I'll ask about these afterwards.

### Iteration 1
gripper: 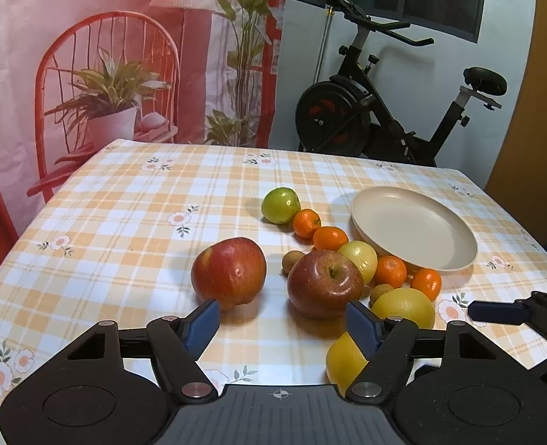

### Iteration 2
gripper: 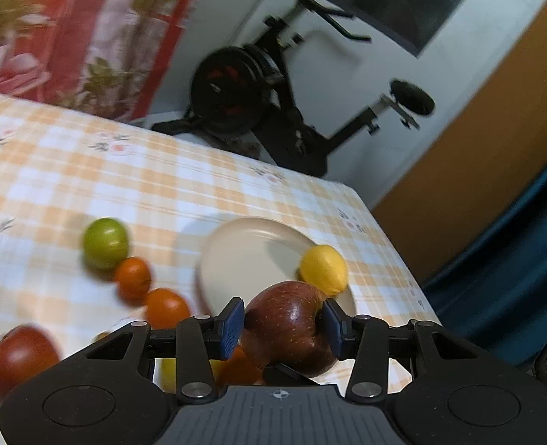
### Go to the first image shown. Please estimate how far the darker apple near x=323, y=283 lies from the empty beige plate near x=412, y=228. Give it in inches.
Roughly 9.0 inches

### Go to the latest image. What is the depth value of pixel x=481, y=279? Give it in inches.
Roughly 23.1 inches

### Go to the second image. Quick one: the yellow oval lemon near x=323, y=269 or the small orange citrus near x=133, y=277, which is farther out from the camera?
The yellow oval lemon

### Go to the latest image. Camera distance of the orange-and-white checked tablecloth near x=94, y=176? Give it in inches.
Roughly 11.7 inches

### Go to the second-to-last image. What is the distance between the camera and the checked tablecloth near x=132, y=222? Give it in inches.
Roughly 13.5 inches

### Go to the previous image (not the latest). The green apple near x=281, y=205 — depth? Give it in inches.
Roughly 13.7 inches

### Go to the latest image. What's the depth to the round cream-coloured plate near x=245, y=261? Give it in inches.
Roughly 12.7 inches

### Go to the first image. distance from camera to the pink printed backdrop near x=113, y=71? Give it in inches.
Roughly 20.3 inches

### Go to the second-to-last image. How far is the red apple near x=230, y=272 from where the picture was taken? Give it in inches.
Roughly 9.0 inches

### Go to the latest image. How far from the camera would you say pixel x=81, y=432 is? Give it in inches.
Roughly 1.5 inches

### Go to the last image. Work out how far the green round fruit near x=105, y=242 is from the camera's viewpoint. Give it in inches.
Roughly 8.2 inches

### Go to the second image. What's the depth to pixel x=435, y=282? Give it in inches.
Roughly 33.9 inches

